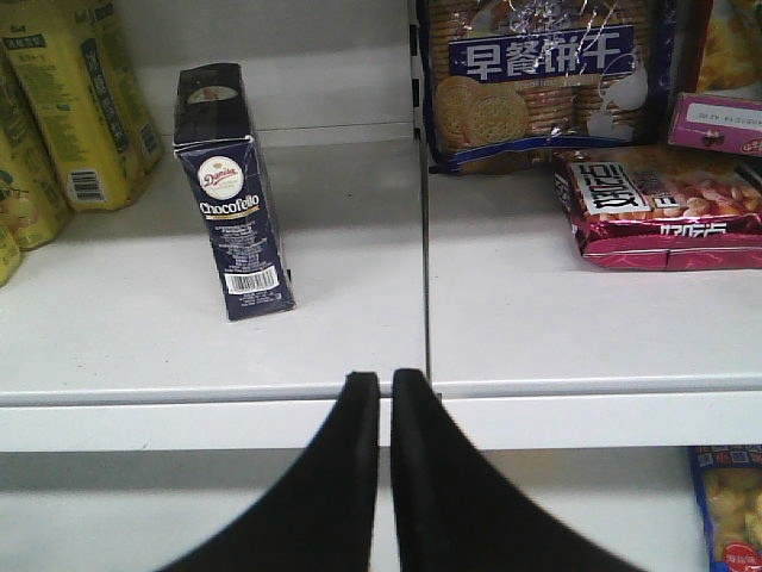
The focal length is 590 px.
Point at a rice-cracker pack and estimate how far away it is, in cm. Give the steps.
Position in the image: (530, 78)
Opposite edges: (426, 86), (667, 86)
Size in the image = 667 - 426 = 241 px
Real size ≈ 19.1 cm
Distance = focal length × real size / size in the image = 590 × 19.1 / 241 = 46.8 cm
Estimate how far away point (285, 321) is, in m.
0.369
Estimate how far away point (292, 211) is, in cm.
49.0
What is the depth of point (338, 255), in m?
0.427
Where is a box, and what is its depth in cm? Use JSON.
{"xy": [218, 151], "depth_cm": 31.0}
